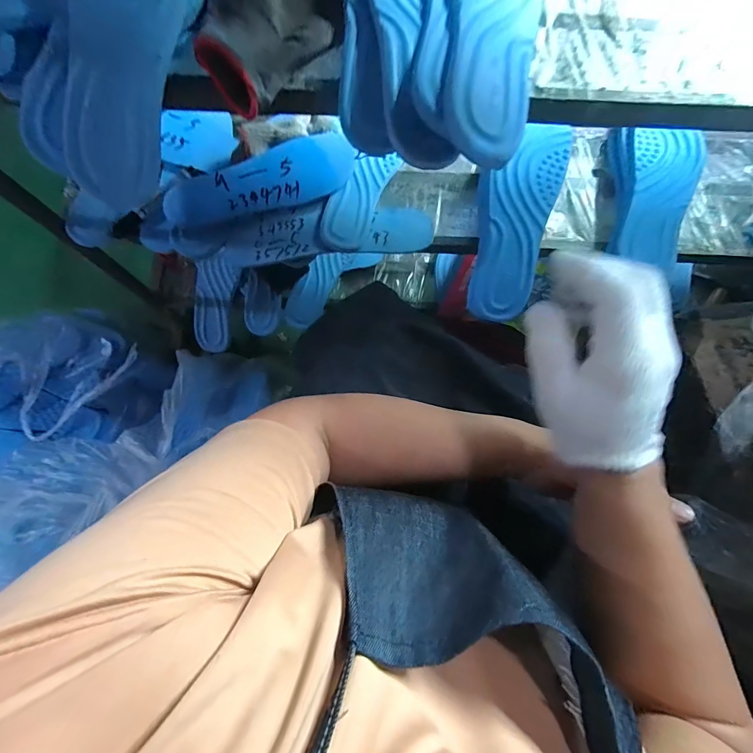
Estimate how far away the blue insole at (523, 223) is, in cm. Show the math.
Endpoints: (538, 124), (480, 319)
True span ≈ 24.9 cm
Span in the image = √((538 - 480)² + (319 - 124)²) = 203 px
Focal length ≈ 370 px
Depth = focal length · true span / span in the image = 370 · 24.9 / 203 = 45.4 cm
